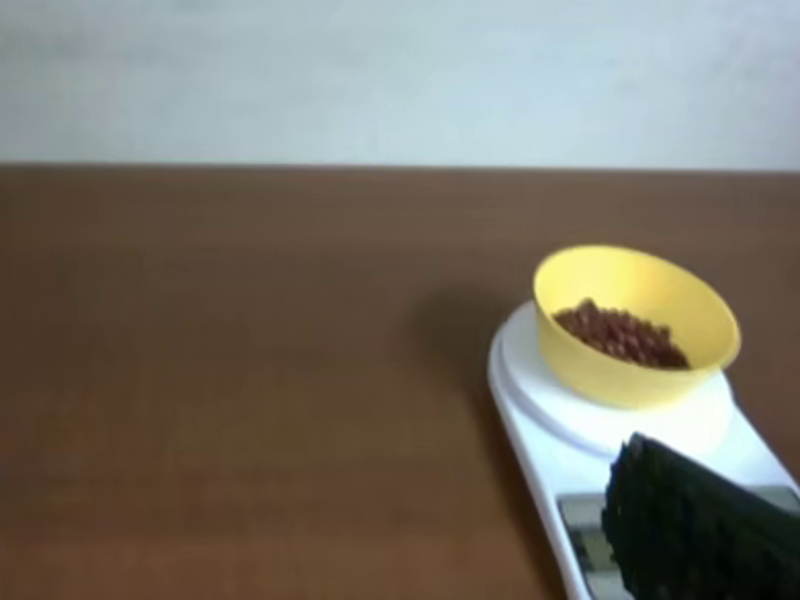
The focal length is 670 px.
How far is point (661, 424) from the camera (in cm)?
39.1
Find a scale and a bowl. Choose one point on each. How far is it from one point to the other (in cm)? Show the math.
Scale: at (567, 433), depth ≈ 39.2 cm
Bowl: at (635, 283), depth ≈ 45.5 cm
Offset in the image plane ≈ 11.0 cm
Depth offset = 45.5 − 39.2 = 6.3 cm
Straight-line distance = √(offset in the image plane² + depth offset²) = √(11.0² + 6.3²) = 12.7 cm
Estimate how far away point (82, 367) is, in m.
0.46
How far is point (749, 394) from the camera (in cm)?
46.9
